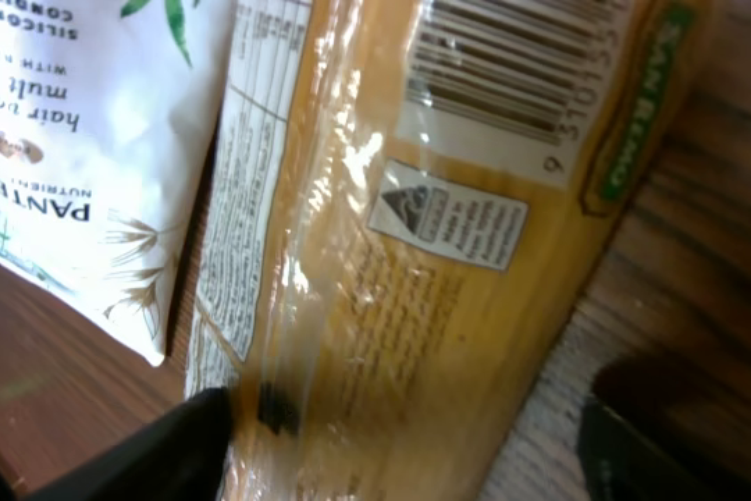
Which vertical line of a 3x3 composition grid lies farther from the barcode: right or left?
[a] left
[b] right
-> [a]
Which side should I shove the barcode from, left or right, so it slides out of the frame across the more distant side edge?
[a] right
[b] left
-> [a]
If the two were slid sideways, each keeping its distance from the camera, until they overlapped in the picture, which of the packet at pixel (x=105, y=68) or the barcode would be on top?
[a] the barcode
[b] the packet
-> [a]
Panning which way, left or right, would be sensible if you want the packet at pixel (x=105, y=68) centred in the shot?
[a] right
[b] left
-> [b]
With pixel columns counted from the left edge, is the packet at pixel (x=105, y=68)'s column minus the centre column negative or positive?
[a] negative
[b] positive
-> [a]
